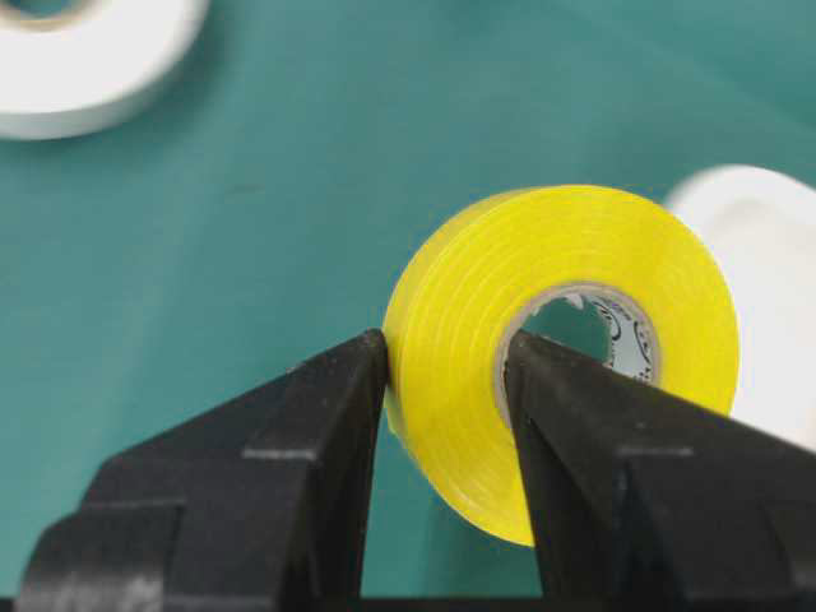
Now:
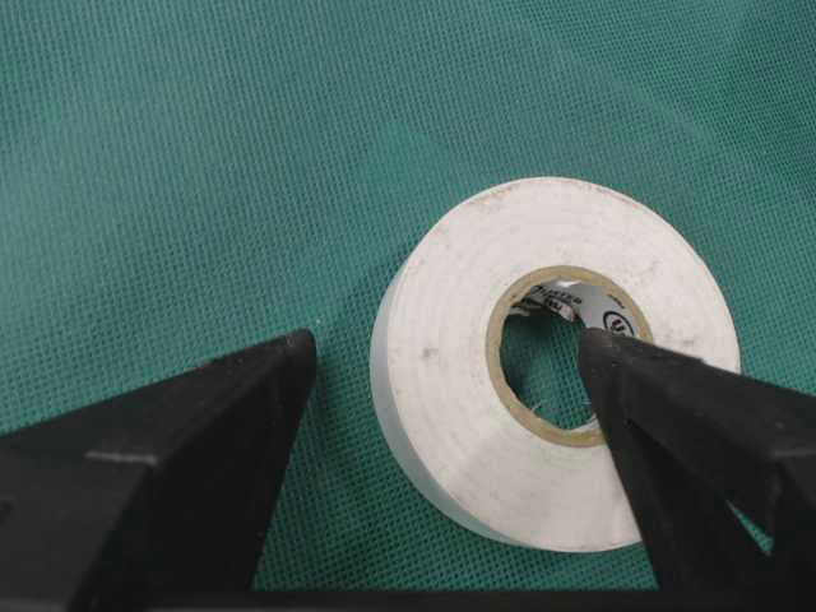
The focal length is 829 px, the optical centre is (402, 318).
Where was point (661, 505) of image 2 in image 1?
on the gripper
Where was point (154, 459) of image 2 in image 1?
on the gripper
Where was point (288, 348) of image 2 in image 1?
on the gripper
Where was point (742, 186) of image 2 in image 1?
out of view
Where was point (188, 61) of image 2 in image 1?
out of view
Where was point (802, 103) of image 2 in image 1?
out of view
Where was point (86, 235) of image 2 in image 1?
out of view
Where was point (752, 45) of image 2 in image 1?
out of view
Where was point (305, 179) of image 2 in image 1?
out of view
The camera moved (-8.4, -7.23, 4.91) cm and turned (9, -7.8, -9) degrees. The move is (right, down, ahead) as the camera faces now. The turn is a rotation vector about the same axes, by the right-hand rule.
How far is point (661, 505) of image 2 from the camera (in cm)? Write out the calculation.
Same point in image 1: it moves with the camera, so can't triangulate
Depth by eye ≈ 12.2 cm
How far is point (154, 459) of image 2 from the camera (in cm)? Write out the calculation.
Same point in image 1: it moves with the camera, so can't triangulate
Depth by eye ≈ 8.6 cm
